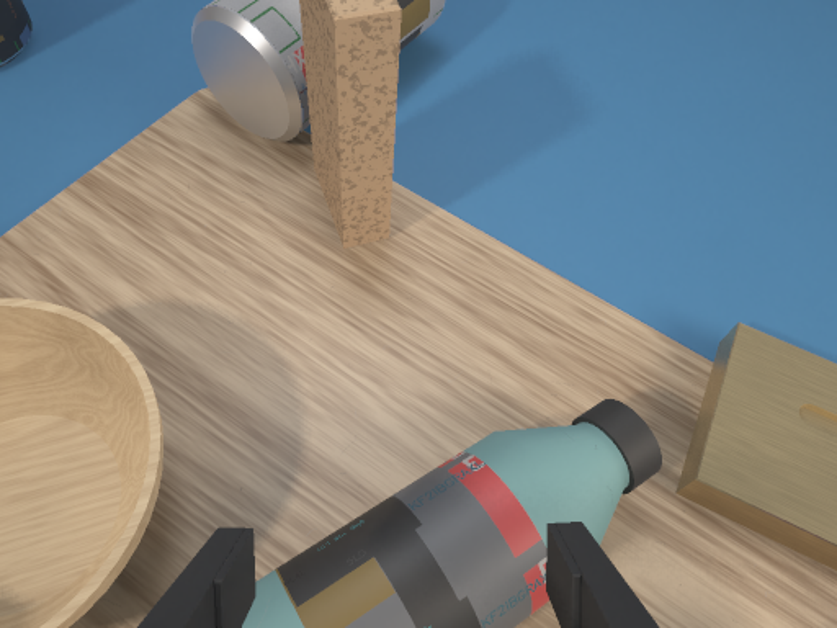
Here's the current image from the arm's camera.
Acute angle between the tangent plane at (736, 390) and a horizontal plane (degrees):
0
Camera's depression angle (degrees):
58
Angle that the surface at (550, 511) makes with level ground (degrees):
16
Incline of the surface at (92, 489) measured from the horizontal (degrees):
0
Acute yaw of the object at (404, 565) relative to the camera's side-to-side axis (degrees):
33
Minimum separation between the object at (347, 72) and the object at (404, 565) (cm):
11
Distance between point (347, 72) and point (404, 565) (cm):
15
